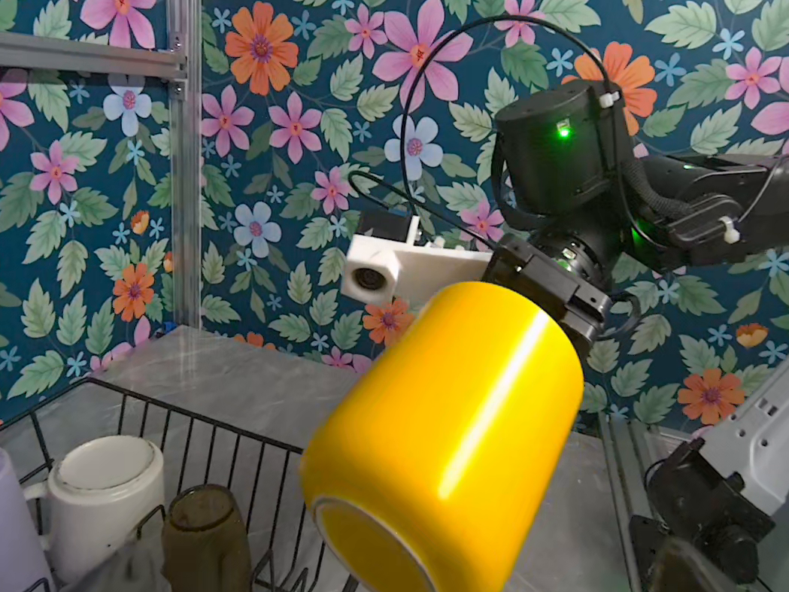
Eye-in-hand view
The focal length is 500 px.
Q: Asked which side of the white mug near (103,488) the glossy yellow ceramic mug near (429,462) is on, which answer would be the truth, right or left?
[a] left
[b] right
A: [b] right
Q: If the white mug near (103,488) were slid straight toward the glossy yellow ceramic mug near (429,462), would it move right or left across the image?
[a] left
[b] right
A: [b] right
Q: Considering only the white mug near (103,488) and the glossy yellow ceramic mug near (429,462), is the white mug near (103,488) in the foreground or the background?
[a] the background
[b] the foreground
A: [a] the background
